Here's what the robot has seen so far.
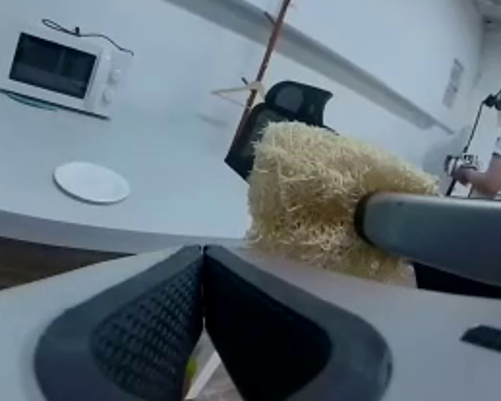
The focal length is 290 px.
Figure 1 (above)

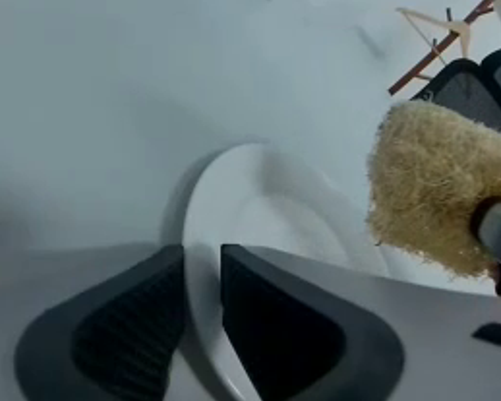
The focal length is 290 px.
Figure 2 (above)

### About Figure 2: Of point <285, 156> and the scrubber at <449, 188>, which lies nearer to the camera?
the scrubber at <449, 188>

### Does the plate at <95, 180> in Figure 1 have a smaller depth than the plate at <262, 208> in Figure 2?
no

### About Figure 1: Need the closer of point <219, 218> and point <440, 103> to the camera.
point <219, 218>

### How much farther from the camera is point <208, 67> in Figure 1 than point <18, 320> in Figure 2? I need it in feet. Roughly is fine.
5 ft

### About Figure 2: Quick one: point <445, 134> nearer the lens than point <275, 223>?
yes

